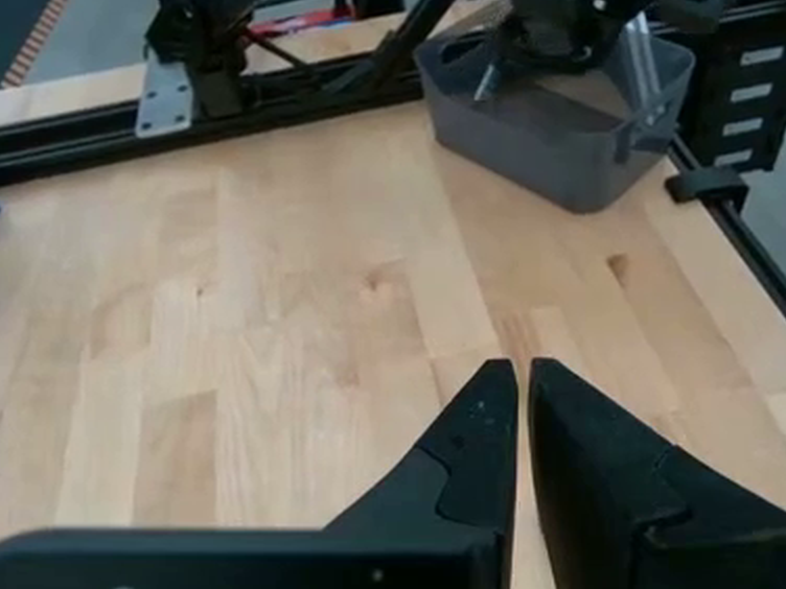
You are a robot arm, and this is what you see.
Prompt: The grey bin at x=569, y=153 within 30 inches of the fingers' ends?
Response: Yes

